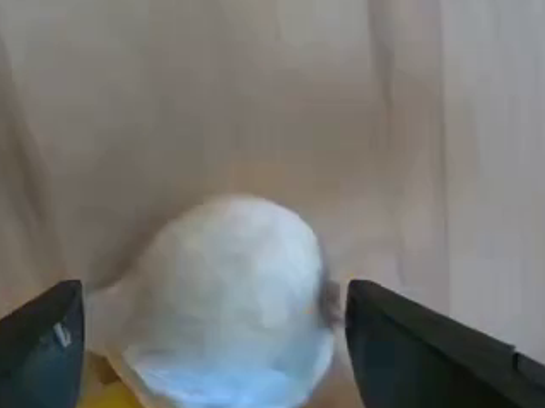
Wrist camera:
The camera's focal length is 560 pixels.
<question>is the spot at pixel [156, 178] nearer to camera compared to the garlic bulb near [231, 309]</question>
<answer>Nope.</answer>
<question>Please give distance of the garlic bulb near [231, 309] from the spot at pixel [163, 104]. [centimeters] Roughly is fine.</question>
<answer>5 centimeters.</answer>
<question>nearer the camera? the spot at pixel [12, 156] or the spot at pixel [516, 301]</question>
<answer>The spot at pixel [12, 156].</answer>
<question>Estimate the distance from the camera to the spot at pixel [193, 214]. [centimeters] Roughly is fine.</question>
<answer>11 centimeters.</answer>
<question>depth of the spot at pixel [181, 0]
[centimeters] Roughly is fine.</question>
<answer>11 centimeters.</answer>
